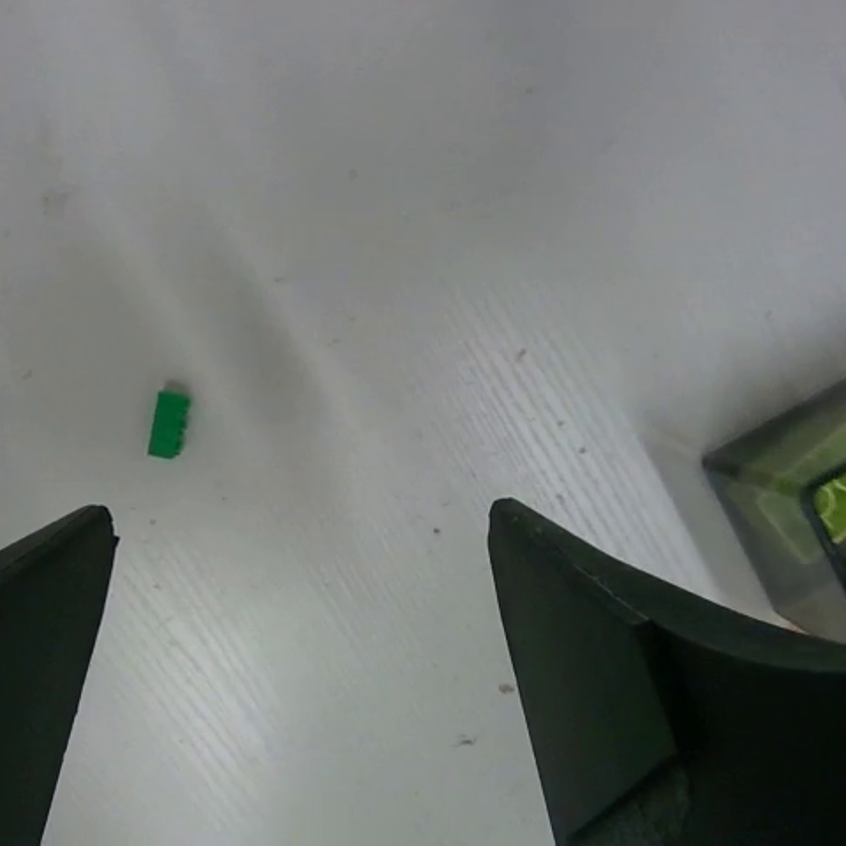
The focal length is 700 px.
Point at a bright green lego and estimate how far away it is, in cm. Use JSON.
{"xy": [173, 404], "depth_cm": 25.1}
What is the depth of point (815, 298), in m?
0.256
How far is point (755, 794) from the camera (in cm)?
6.0
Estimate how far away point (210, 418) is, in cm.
25.9
